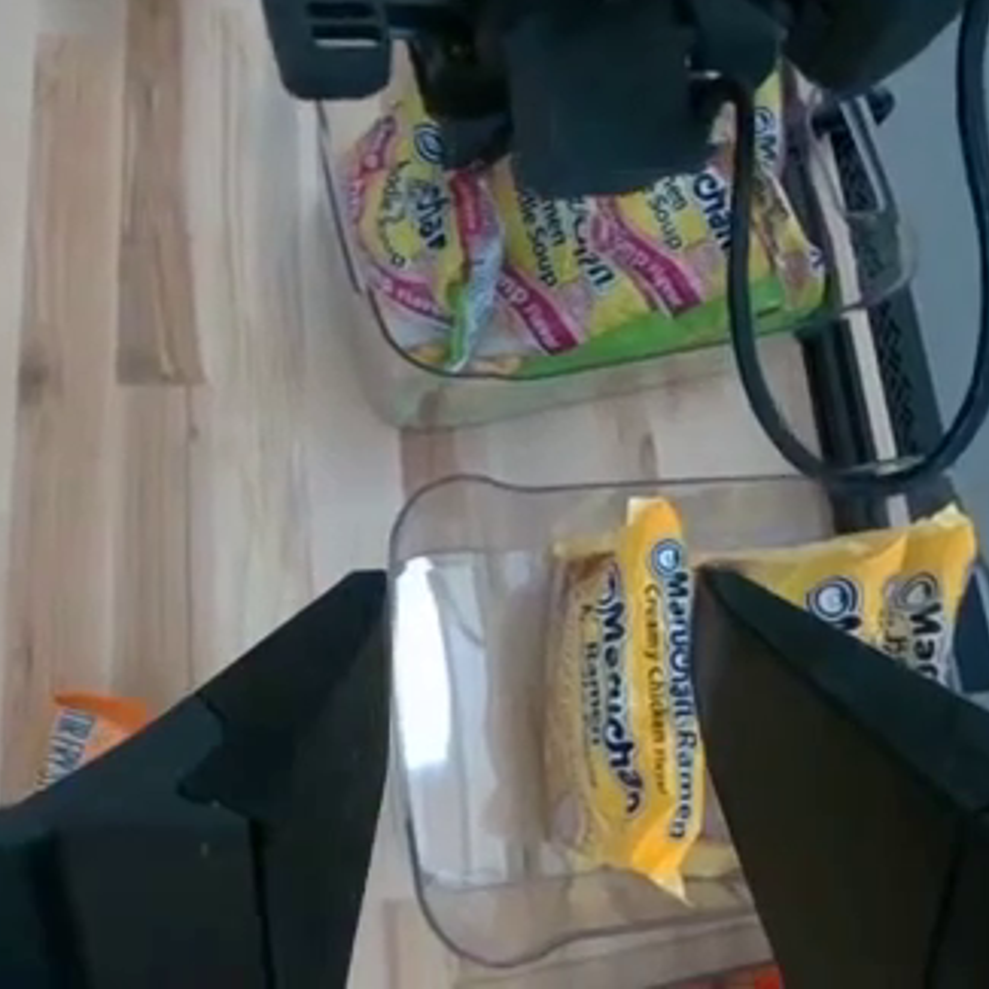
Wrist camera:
Prompt: Reading this image like a line of Arabic text, which would you reach first, the red-orange packet at (95, 719) or the yellow packet at (625, 734)?
Response: the yellow packet

Prompt: Cutting the photo along a vertical line between the yellow packet at (625, 734) and the red-orange packet at (95, 719), which half, right or left, would the red-orange packet at (95, 719) end up in?
Response: left

